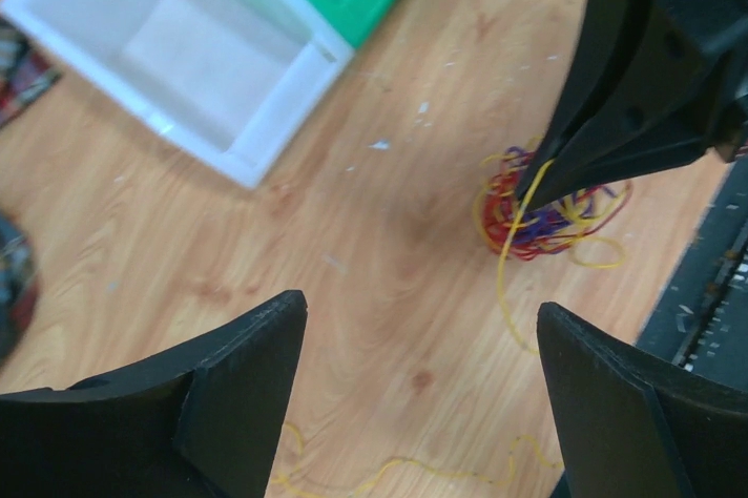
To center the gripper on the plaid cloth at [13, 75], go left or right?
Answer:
left
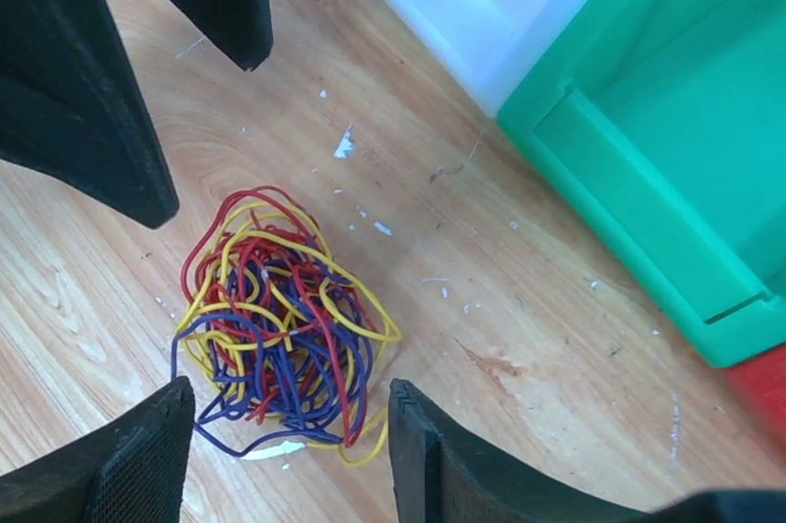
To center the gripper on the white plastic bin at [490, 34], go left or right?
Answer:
right
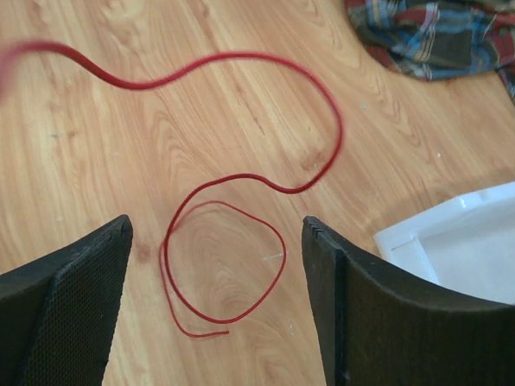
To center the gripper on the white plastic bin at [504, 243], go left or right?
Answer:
right
